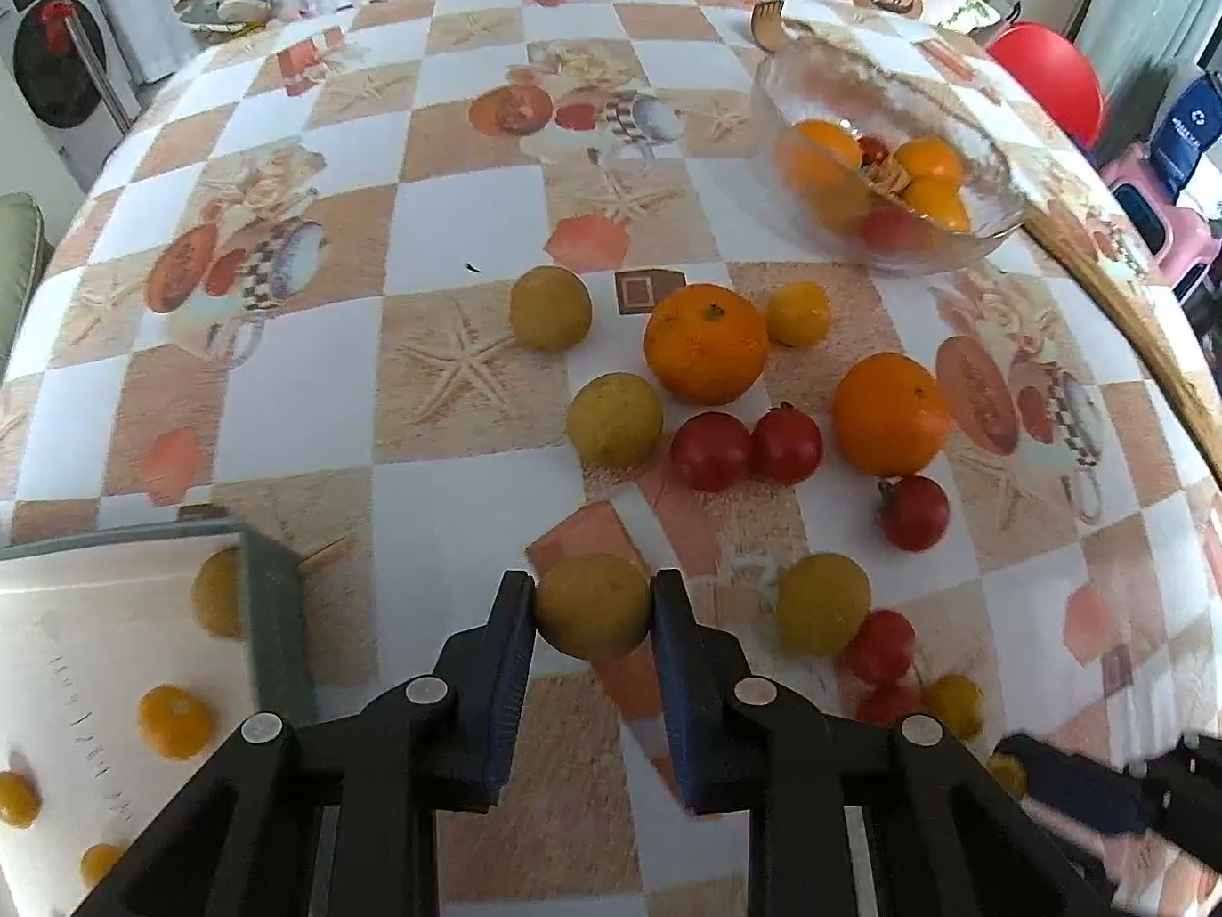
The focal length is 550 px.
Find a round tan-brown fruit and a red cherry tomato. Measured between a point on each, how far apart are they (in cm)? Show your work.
Round tan-brown fruit: pixel (589, 606), depth ≈ 10.9 cm
Red cherry tomato: pixel (713, 442), depth ≈ 14.8 cm
Offset in the image plane ≈ 4.8 cm
Depth offset = 14.8 − 10.9 = 3.9 cm
Straight-line distance = √(offset in the image plane² + depth offset²) = √(4.8² + 3.9²) = 6.2 cm
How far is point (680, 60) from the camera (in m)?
0.263
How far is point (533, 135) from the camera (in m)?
0.225
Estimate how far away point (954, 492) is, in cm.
16.1
